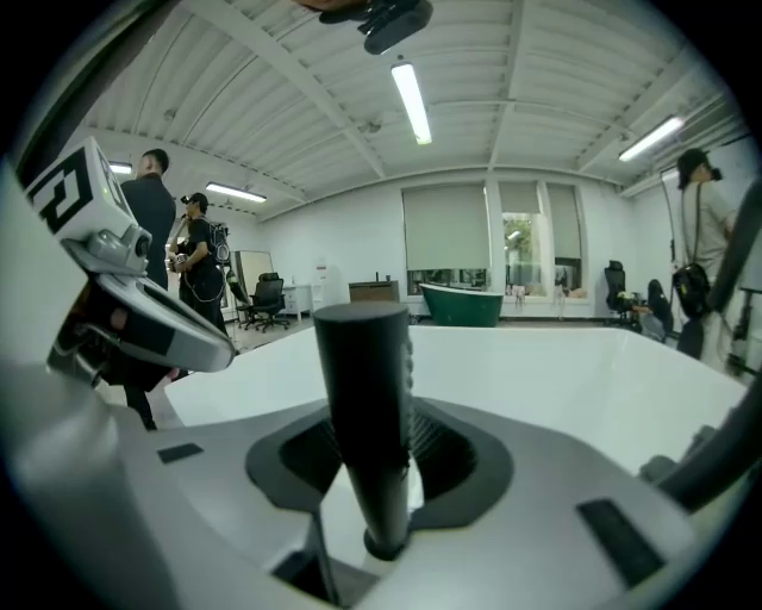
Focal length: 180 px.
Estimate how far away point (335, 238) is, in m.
3.526
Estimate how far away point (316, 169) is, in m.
2.589
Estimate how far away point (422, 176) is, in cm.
280.0
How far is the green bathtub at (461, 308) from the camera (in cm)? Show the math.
Actual size ≈ 104.0 cm
Edges: (426, 304), (498, 313)
Size in pixels = √((498 - 426)² + (313 - 304)²) = 73 px
Distance from the camera = focal length × actual size / size in pixels = 180 × 104.0 / 73 = 256.4 cm
